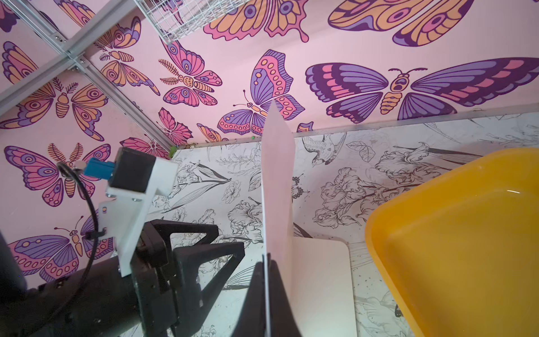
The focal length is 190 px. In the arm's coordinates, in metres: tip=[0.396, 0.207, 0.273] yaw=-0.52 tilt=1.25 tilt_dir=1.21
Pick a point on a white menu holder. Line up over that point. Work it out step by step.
White menu holder: at (313, 261)
Spot straight below the gripper: (342, 327)
Gap right in the picture ≈ -0.022 m
Gap up in the picture ≈ 0.077 m
Picture right, in the arm's axes = (cos(yaw), sin(yaw)) = (cos(-0.52), sin(-0.52)) = (0.868, -0.497)
Picture up, in the arm's axes = (-sin(yaw), cos(yaw)) = (0.497, 0.868)
Move = gap right · picture right + gap up · picture up = -0.022 · (0.868, -0.497) + 0.077 · (0.497, 0.868) = (0.019, 0.078) m
New position = tip + move = (0.396, 0.207) + (0.019, 0.078) = (0.415, 0.285) m
Distance to move = √(0.019² + 0.078²) = 0.080 m
Lined up already (within 0.02 m)? 0.080 ≥ 0.02, so no
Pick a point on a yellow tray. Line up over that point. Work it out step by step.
Yellow tray: at (452, 238)
Spot straight below the gripper: (342, 327)
Gap right in the picture ≈ 0.173 m
Gap up in the picture ≈ 0.089 m
Picture right, in the arm's axes = (cos(yaw), sin(yaw)) = (cos(-0.52), sin(-0.52)) = (0.868, -0.497)
Picture up, in the arm's axes = (-sin(yaw), cos(yaw)) = (0.497, 0.868)
Move = gap right · picture right + gap up · picture up = 0.173 · (0.868, -0.497) + 0.089 · (0.497, 0.868) = (0.194, -0.009) m
New position = tip + move = (0.396, 0.207) + (0.194, -0.009) = (0.590, 0.198) m
Distance to move = √(0.194² + (-0.009)²) = 0.194 m
Lined up already (within 0.02 m)? 0.194 ≥ 0.02, so no
